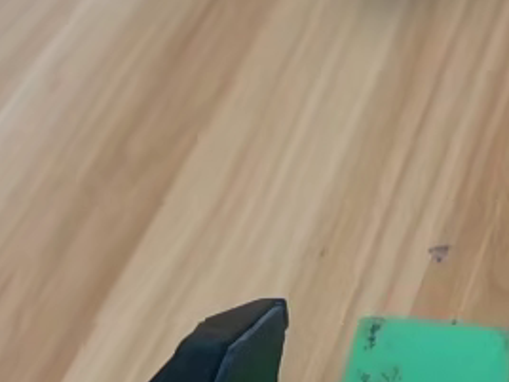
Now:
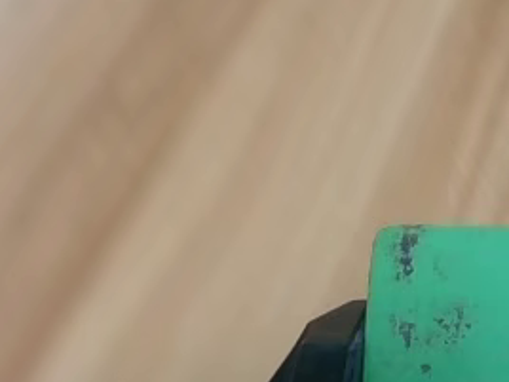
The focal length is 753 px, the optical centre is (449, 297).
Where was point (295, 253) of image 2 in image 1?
[259, 265]
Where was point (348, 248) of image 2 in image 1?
[298, 259]
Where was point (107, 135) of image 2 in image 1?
[118, 184]
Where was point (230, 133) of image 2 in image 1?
[211, 177]
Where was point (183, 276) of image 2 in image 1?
[177, 286]
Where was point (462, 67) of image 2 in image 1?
[388, 115]
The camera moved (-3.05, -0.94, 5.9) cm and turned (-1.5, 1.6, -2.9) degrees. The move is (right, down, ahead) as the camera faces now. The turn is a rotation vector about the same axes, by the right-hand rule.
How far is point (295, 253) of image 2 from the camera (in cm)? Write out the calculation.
Same point in image 1: (259, 265)
Lens distortion: small
With the camera's turn undone = (259, 265) rotated by (1.5, -1.6, 2.9) degrees = (239, 235)
Shift in x = 239 - 295 = -56 px
Pixels from centre = 239 - 449 = -210 px
Depth = (focal length × move right - pixels from centre × move ahead) / shift = (753 × (-3.05) - (-210) × 5.9) / (-56) = (-2296.65 - (-1239)) / (-56) = -1057.65 / (-56) = 18.9 cm
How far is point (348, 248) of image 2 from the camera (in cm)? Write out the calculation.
Same point in image 1: (298, 259)
Lens distortion: small
With the camera's turn undone = (298, 259) rotated by (1.5, -1.6, 2.9) degrees = (278, 231)
Shift in x = 278 - 348 = -70 px
Pixels from centre = 278 - 449 = -171 px
Depth = (focal length × move right - pixels from centre × move ahead) / shift = (753 × (-3.05) - (-171) × 5.9) / (-70) = (-2296.65 - (-1008.9)) / (-70) = -1287.75 / (-70) = 18.4 cm
